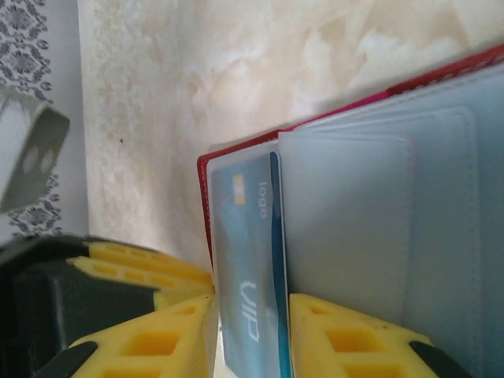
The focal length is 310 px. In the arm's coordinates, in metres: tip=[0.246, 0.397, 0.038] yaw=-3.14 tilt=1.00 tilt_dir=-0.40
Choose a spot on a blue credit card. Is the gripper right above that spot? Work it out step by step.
Blue credit card: pixel (247, 232)
Going straight down, the gripper lands at: (284, 299)
Offset right in the picture ≈ -0.023 m
Offset up in the picture ≈ 0.017 m
Picture right, in the arm's axes = (cos(yaw), sin(yaw)) = (cos(-3.14), sin(-3.14)) = (-1.000, -0.002)
Picture up, in the arm's axes = (-sin(yaw), cos(yaw)) = (0.002, -1.000)
Move = offset right · picture right + offset up · picture up = -0.023 · (-1.000, -0.002) + 0.017 · (0.002, -1.000) = (0.023, -0.017) m
Target = tip + move = (0.246, 0.397) + (0.023, -0.017) = (0.269, 0.380) m
Length of the move = √(0.023² + (-0.017)²) = 0.029 m
Lined up (within 0.02 m)? 0.029 ≥ 0.02, so no
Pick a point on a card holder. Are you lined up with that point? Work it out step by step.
Card holder: pixel (347, 183)
Going straight down, the gripper lands at: (284, 299)
Offset right in the picture ≈ 0.019 m
Offset up in the picture ≈ 0.039 m
Picture right, in the arm's axes = (cos(yaw), sin(yaw)) = (cos(-3.14), sin(-3.14)) = (-1.000, -0.002)
Picture up, in the arm's axes = (-sin(yaw), cos(yaw)) = (0.002, -1.000)
Move = offset right · picture right + offset up · picture up = 0.019 · (-1.000, -0.002) + 0.039 · (0.002, -1.000) = (-0.019, -0.039) m
Target = tip + move = (0.246, 0.397) + (-0.019, -0.039) = (0.227, 0.358) m
Length of the move = √((-0.019)² + (-0.039)²) = 0.043 m
Lined up (within 0.02 m)? 0.043 ≥ 0.02, so no
